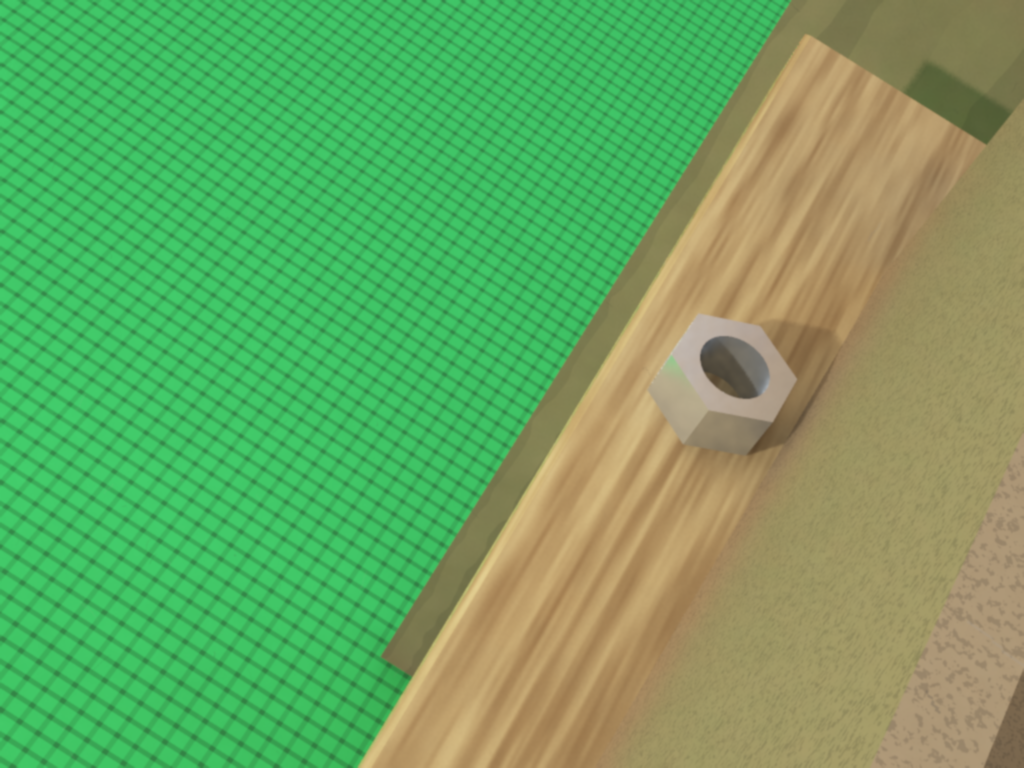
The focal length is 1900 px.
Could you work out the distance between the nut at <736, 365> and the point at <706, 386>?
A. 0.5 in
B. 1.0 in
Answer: B.
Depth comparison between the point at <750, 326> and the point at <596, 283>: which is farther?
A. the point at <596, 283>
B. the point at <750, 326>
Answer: A.
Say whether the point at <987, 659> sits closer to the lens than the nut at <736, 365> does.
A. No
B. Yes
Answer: B.
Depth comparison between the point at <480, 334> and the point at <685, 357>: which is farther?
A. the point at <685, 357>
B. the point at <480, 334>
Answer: B.
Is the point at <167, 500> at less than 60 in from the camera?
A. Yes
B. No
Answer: A.
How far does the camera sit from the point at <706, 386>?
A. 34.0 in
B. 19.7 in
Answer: B.
